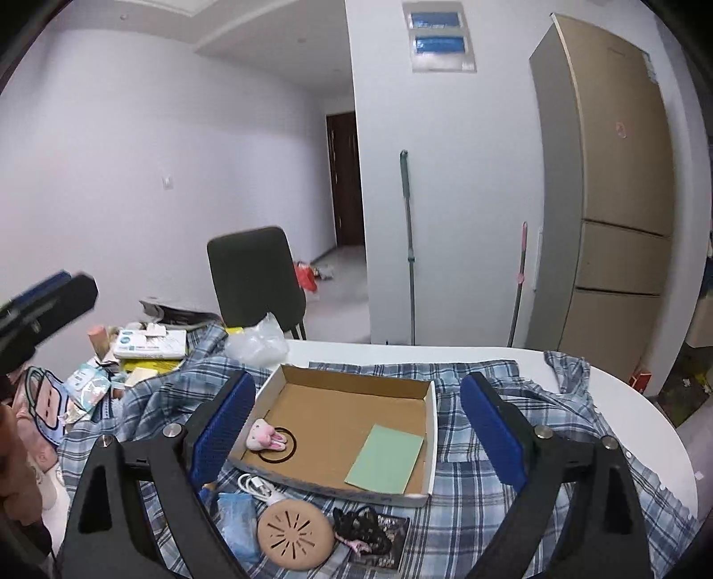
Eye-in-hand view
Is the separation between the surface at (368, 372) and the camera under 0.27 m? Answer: no
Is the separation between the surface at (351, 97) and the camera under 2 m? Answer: no
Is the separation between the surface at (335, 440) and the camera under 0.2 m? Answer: no
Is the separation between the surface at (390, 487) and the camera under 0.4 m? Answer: yes
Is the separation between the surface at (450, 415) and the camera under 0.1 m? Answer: no
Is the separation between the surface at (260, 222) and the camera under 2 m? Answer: no
